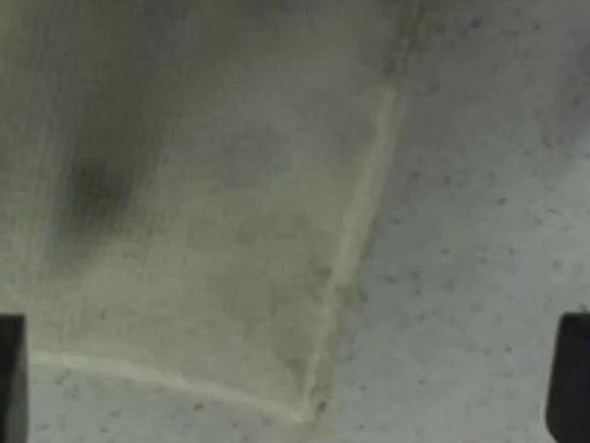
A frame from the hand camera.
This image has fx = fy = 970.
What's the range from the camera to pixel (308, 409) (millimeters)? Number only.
234
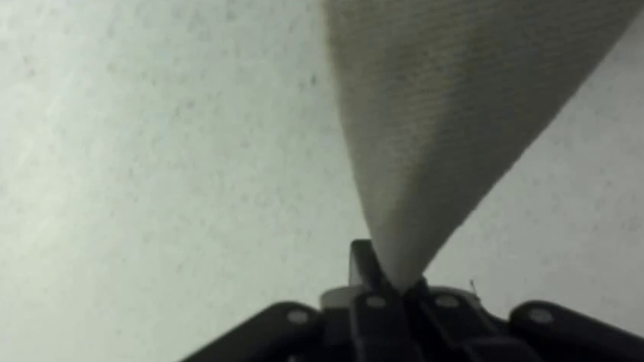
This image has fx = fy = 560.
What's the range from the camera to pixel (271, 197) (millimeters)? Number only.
232
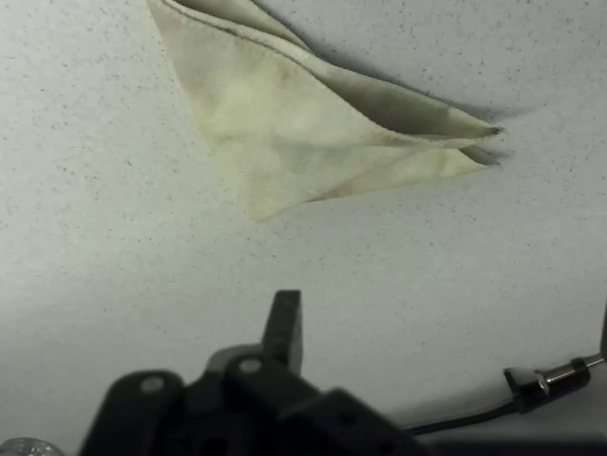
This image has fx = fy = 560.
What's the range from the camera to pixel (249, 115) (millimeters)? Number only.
381
